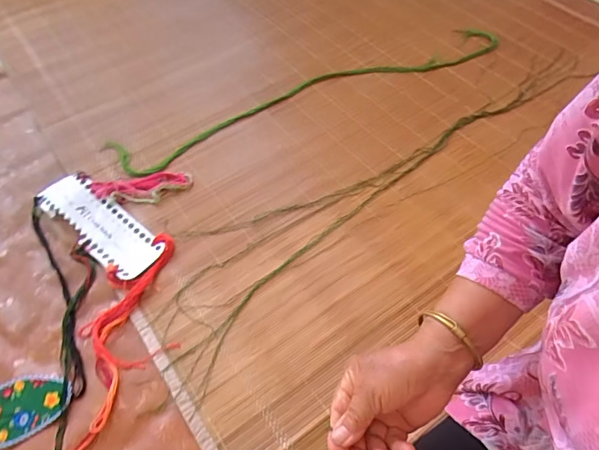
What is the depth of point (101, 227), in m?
0.642
